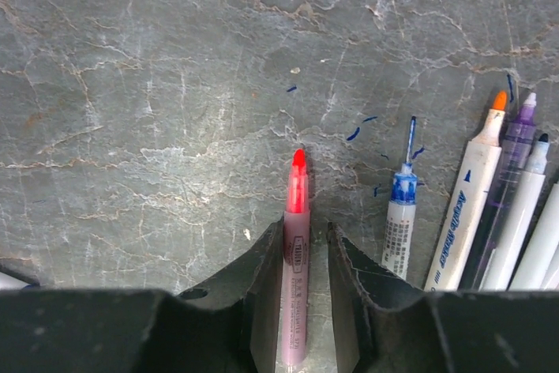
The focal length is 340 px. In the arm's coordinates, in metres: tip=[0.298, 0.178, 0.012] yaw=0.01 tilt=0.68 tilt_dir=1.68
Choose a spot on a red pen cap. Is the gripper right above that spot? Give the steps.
Red pen cap: at (298, 182)
Where the gripper would land: (305, 229)
Offset right in the image ≈ -0.003 m
Offset up in the image ≈ 0.022 m
Image right, in the arm's axes = (cos(yaw), sin(yaw)) = (cos(0.01), sin(0.01)) = (1.000, 0.010)
Image up, in the arm's axes = (-sin(yaw), cos(yaw)) = (-0.010, 1.000)
Move = offset right × image right + offset up × image up = -0.003 × (1.000, 0.010) + 0.022 × (-0.010, 1.000) = (-0.003, 0.022) m
Target = tip + move = (0.298, 0.178) + (-0.003, 0.022) = (0.295, 0.200) m
Distance to move = √((-0.003)² + 0.022²) = 0.022 m
Lined up (within 0.02 m)? 0.022 ≥ 0.02, so no
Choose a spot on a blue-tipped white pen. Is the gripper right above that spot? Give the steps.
Blue-tipped white pen: at (405, 181)
Where the gripper would land: (305, 229)
Offset right in the image ≈ 0.041 m
Offset up in the image ≈ 0.024 m
Image right, in the arm's axes = (cos(yaw), sin(yaw)) = (cos(0.01), sin(0.01)) = (1.000, 0.010)
Image up, in the arm's axes = (-sin(yaw), cos(yaw)) = (-0.010, 1.000)
Move = offset right × image right + offset up × image up = 0.041 × (1.000, 0.010) + 0.024 × (-0.010, 1.000) = (0.041, 0.024) m
Target = tip + move = (0.298, 0.178) + (0.041, 0.024) = (0.339, 0.202) m
Distance to move = √(0.041² + 0.024²) = 0.048 m
Lined up (within 0.02 m)? 0.048 ≥ 0.02, so no
